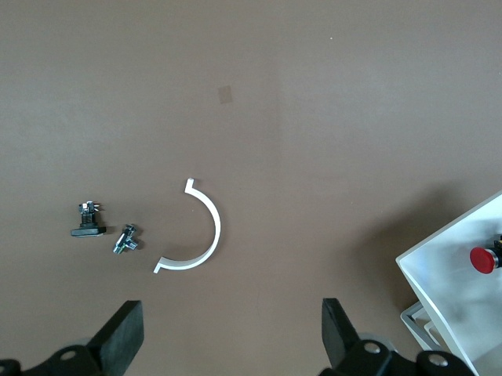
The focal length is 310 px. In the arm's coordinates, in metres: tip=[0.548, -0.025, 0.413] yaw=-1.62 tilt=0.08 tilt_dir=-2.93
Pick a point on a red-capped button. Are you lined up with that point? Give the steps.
Red-capped button: pixel (483, 260)
Where the gripper would land: (243, 188)
Gap right in the image ~ 0.344 m
Gap up in the image ~ -0.086 m
Image right, in the arm's axes = (cos(yaw), sin(yaw)) = (cos(-1.62), sin(-1.62)) = (-0.049, -0.999)
Image up, in the arm's axes = (-sin(yaw), cos(yaw)) = (0.999, -0.049)
Move = gap right * image right + gap up * image up = 0.344 * (-0.049, -0.999) + (-0.086) * (0.999, -0.049) = (-0.103, -0.339) m
Goal = tip + move = (0.548, -0.025) + (-0.103, -0.339) = (0.445, -0.364) m
Distance to move = sqrt((-0.103)**2 + (-0.339)**2) = 0.354 m
Lined up (within 0.02 m)? 0.354 >= 0.02, so no
